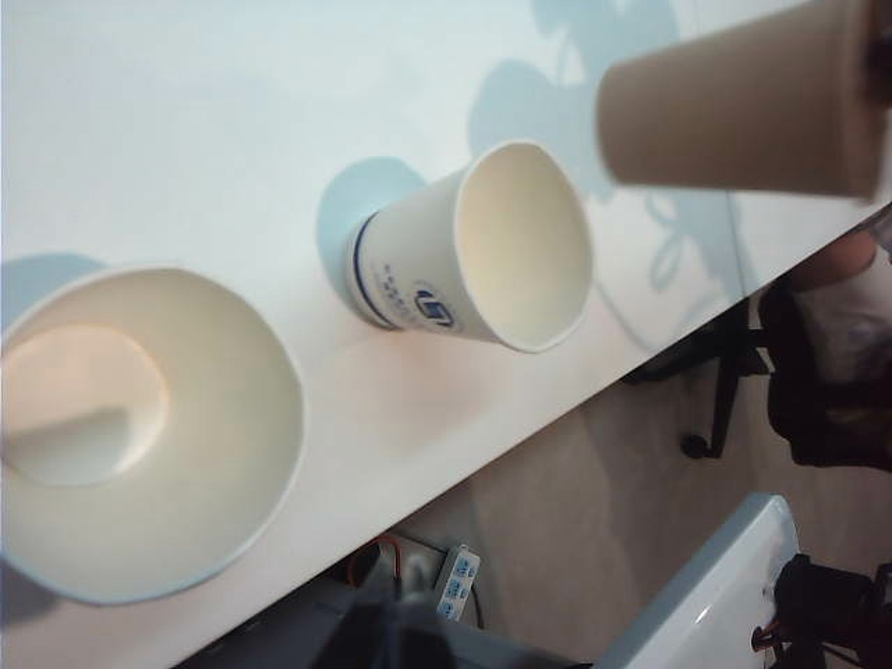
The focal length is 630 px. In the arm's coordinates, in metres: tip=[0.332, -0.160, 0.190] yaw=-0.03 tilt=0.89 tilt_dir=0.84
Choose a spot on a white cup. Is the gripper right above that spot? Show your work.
White cup: pixel (481, 257)
Spot straight below the gripper: (189, 508)
Error right in the picture ≈ 0.116 m
Error up in the picture ≈ 0.095 m
Picture right, in the arm's axes = (cos(yaw), sin(yaw)) = (cos(-0.03), sin(-0.03)) = (1.000, -0.030)
Picture up, in the arm's axes = (-sin(yaw), cos(yaw)) = (0.030, 1.000)
Move = error right * picture right + error up * picture up = 0.116 * (1.000, -0.030) + 0.095 * (0.030, 1.000) = (0.119, 0.092) m
Goal = tip + move = (0.332, -0.160) + (0.119, 0.092) = (0.451, -0.068) m
Distance to move = sqrt(0.119^2 + 0.092^2) = 0.150 m
Lined up (within 0.02 m)? 0.150 >= 0.02, so no
